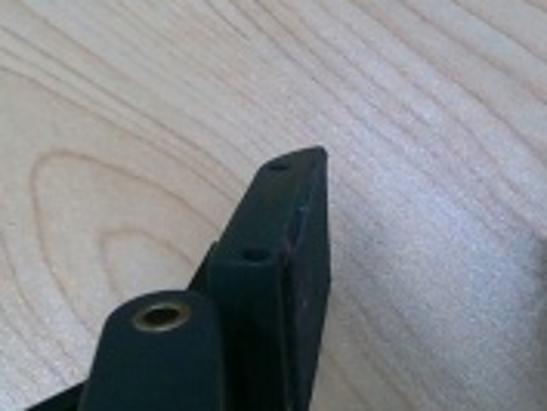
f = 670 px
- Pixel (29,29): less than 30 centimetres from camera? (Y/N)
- Y
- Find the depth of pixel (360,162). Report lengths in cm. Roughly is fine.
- ~12 centimetres
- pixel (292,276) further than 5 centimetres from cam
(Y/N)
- Y
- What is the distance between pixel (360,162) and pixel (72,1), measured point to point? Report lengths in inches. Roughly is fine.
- ~3 inches
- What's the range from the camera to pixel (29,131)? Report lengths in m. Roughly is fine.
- ~0.13 metres
